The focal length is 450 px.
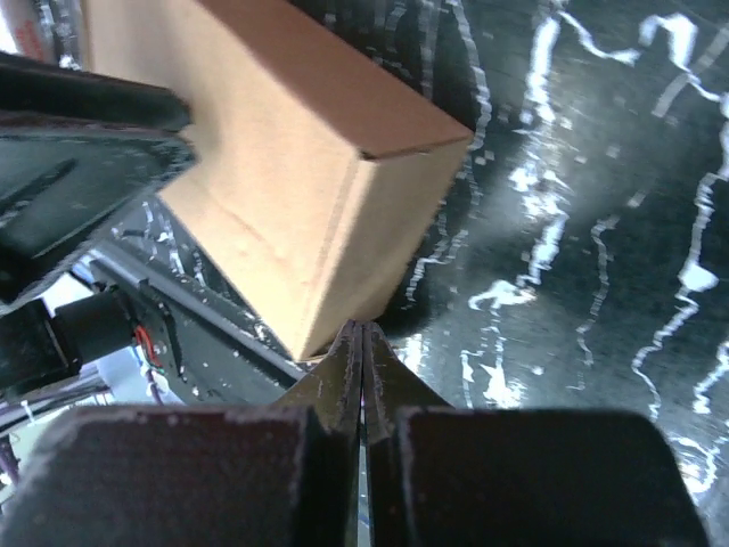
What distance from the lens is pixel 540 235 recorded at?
140 mm

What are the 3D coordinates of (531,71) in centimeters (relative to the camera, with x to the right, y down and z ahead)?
(4.6, -5.9, 12.6)

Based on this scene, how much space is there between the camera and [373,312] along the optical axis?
19.2cm

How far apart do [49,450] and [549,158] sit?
133 millimetres

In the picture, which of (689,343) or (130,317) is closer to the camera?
(689,343)

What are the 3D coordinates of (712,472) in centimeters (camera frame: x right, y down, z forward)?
(10.0, 5.6, 12.8)

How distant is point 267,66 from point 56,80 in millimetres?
75

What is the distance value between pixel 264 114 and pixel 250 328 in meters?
0.230

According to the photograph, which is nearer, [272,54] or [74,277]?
[272,54]

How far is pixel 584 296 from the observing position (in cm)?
13.7

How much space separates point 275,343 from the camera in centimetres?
31.8

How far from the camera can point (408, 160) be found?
4.76 inches

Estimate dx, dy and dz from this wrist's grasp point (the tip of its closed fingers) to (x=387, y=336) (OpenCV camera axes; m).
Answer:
(0.010, 0.008, 0.058)

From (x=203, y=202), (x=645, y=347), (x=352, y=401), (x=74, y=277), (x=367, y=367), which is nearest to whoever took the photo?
(x=352, y=401)

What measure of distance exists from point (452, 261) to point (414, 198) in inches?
1.45

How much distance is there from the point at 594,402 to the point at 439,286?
6.7cm

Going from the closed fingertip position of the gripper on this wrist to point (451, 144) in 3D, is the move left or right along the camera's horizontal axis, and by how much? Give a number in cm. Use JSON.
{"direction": "right", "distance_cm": 2.7}

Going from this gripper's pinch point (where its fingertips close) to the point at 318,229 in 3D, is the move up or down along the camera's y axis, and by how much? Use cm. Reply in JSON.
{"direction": "up", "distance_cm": 3.4}

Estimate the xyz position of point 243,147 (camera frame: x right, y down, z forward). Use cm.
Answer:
(-4.2, -4.4, 14.8)

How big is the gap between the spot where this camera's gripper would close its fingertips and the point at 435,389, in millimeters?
65

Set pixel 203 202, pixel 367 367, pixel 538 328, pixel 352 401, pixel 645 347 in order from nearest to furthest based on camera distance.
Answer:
pixel 352 401 → pixel 367 367 → pixel 645 347 → pixel 538 328 → pixel 203 202

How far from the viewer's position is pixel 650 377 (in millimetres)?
131

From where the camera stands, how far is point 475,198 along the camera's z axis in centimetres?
15.2

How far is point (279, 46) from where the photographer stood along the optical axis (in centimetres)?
14.1

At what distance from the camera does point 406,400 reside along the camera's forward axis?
8.4 cm

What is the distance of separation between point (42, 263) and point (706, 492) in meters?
0.223
